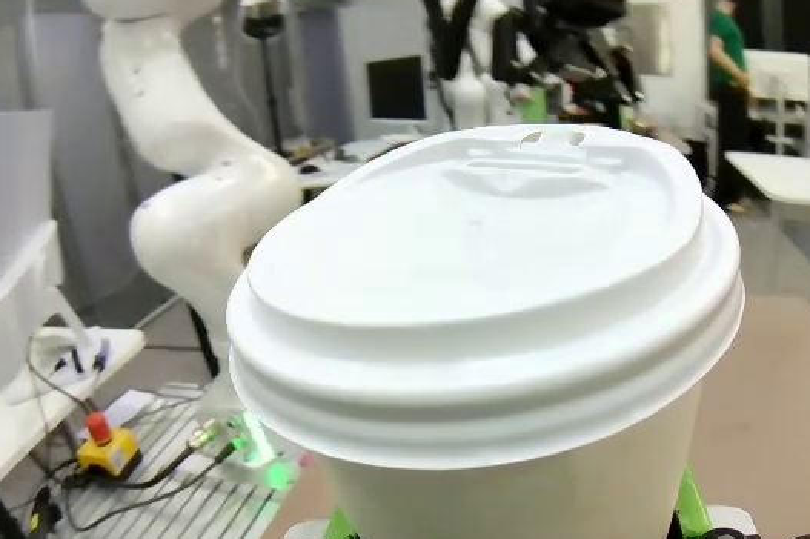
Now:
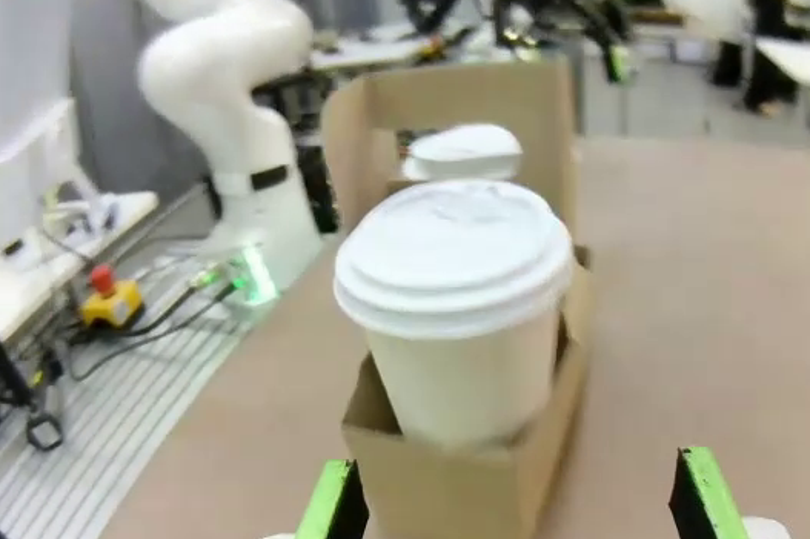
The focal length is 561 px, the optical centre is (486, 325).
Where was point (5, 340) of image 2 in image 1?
[0, 480]
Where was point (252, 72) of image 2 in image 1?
[242, 236]
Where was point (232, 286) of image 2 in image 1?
[232, 446]
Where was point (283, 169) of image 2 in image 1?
hidden
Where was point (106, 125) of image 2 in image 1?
[84, 228]
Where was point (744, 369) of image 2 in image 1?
out of view
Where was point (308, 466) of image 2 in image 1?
out of view
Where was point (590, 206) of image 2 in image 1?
hidden
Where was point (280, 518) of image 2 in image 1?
out of view
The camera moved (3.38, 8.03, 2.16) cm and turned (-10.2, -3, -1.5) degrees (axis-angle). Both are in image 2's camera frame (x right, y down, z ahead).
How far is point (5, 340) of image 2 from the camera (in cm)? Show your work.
Same point in image 1: (0, 480)
Lens distortion: too large to triangulate
Depth by eye ≈ 59.7 cm
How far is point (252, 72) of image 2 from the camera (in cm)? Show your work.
Same point in image 1: (242, 236)
Lens distortion: too large to triangulate
Depth by eye ≈ 59.3 cm
